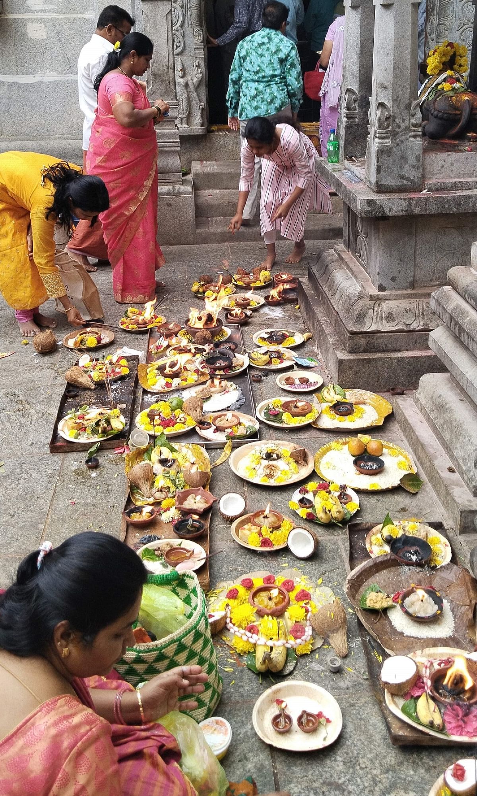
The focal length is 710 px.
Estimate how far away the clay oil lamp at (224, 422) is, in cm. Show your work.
Edge pixels: (212, 421), (240, 421)
Real span ≈ 18.3 cm
Span in pixels = 240 - 212 = 28 px
Depth = focal length · real span / span in pixels = 710 · 18.3 / 28 = 464.0 cm
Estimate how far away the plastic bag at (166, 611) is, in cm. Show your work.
Edge pixels: (159, 585), (159, 639)
Real span ≈ 19.8 cm
Span in pixels = 639 - 585 = 54 px
Depth = focal length · real span / span in pixels = 710 · 19.8 / 54 = 260.3 cm
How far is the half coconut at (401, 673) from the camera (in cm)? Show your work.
Edge pixels: (399, 655), (399, 695)
Real span ≈ 14.8 cm
Span in pixels = 695 - 655 = 40 px
Depth = focal length · real span / span in pixels = 710 · 14.8 / 40 = 262.7 cm
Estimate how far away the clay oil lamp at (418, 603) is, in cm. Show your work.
Edge pixels: (399, 603), (443, 603)
Real span ≈ 18.7 cm
Span in pixels = 443 - 399 = 44 px
Depth = focal length · real span / span in pixels = 710 · 18.7 / 44 = 301.8 cm
